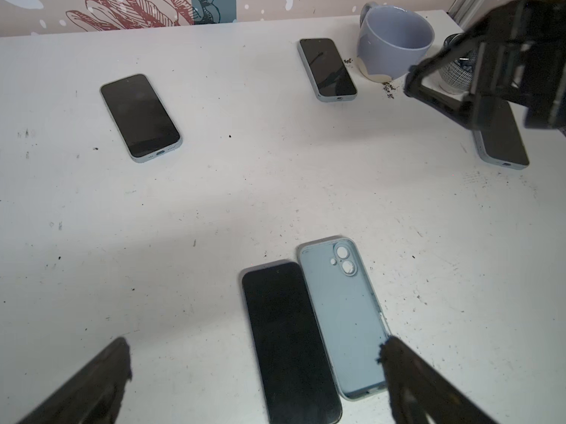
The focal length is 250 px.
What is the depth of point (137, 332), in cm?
25.8
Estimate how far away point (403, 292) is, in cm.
30.3
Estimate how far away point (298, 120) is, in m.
0.41
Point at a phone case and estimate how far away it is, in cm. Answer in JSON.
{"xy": [349, 315], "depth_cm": 28.5}
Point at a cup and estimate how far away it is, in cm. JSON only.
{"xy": [397, 34], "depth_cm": 46.8}
